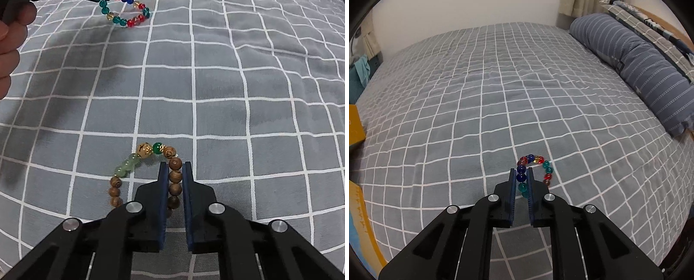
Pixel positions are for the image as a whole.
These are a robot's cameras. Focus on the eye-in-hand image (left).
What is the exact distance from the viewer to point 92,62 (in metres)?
0.20

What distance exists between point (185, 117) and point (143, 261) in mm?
122

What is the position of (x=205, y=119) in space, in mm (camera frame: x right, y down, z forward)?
(28, -18, 171)

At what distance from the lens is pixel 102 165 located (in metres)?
0.15

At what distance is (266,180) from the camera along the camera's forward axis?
0.15 metres

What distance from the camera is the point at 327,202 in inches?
5.21

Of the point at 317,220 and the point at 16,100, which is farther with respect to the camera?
the point at 16,100

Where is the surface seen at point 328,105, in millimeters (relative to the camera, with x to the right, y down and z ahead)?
(170, -33, 170)

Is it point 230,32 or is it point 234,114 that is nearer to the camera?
point 234,114

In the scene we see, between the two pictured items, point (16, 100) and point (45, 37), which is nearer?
point (16, 100)

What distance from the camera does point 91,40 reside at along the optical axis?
21.1 centimetres

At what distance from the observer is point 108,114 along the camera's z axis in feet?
0.57

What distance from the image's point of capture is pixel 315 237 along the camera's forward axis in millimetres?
122

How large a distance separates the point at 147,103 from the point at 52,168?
104mm

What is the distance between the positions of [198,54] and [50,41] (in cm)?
20.3

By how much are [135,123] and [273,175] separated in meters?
0.12

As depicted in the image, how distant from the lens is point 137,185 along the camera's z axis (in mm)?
149
